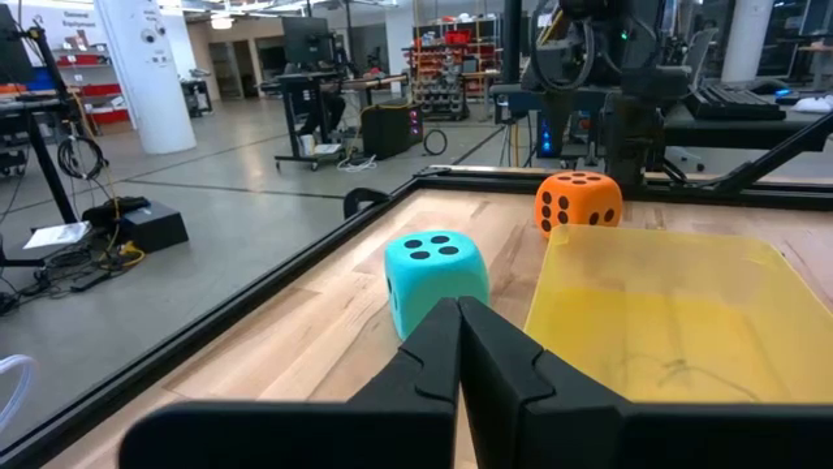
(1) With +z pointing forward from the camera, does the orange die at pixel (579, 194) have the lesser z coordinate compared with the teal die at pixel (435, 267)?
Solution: no
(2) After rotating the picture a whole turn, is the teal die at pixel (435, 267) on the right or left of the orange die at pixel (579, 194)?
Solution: left
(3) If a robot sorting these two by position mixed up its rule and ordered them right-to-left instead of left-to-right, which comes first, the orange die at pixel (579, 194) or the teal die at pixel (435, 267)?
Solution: the orange die
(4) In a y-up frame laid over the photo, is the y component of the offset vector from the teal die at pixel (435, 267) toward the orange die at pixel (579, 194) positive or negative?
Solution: positive
